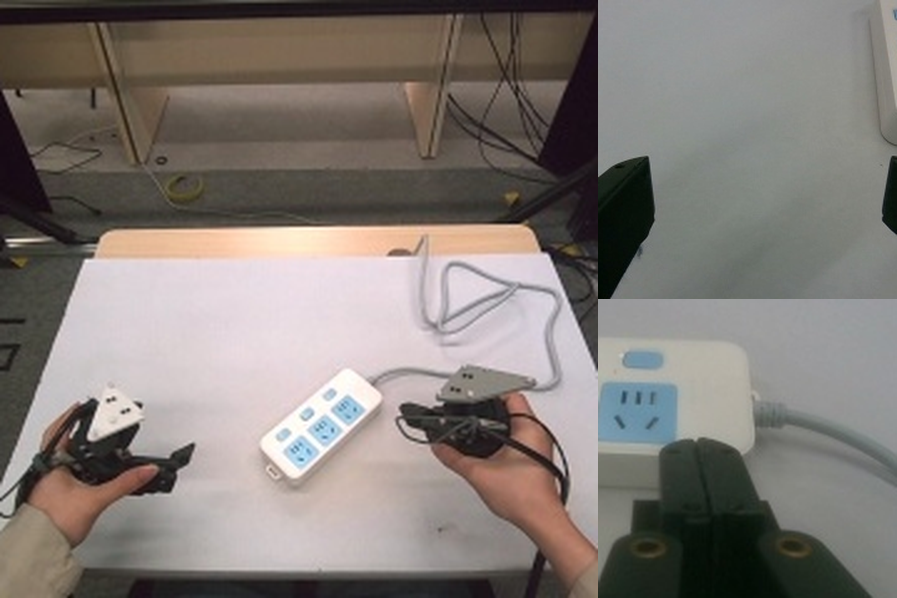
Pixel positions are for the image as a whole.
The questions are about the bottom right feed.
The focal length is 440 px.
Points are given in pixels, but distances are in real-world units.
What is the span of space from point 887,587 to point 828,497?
4.4cm

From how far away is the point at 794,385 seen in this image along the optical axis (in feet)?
0.830

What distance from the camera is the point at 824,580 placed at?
6.8cm

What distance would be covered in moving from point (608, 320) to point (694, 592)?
8.76 inches

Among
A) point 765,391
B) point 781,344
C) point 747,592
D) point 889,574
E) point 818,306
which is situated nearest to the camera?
point 747,592

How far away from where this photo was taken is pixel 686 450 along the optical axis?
12.1 cm

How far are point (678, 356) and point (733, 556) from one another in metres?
0.146

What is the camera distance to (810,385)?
0.255 m

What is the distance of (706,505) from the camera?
3.37 inches

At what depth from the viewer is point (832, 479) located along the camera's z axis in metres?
0.220

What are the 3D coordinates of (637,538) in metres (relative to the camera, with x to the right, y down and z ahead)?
(-0.019, 0.015, 0.073)

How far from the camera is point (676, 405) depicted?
0.626ft

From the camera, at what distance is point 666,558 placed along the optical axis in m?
0.068

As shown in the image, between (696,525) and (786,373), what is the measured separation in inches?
7.41

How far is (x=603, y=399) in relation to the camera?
18.6cm

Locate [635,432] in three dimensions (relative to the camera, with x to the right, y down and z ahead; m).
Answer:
(-0.046, -0.007, 0.179)

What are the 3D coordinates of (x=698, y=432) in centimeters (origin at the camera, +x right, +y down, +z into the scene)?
(-2.1, -0.7, 18.5)

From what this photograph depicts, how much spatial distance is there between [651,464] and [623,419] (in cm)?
2.3

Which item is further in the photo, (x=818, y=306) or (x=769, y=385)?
(x=818, y=306)

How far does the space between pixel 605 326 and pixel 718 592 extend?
21.9 centimetres

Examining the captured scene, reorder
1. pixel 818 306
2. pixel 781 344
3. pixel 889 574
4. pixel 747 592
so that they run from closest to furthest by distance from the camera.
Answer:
pixel 747 592, pixel 889 574, pixel 781 344, pixel 818 306

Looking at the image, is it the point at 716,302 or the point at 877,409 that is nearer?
the point at 877,409

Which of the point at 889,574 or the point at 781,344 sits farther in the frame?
the point at 781,344
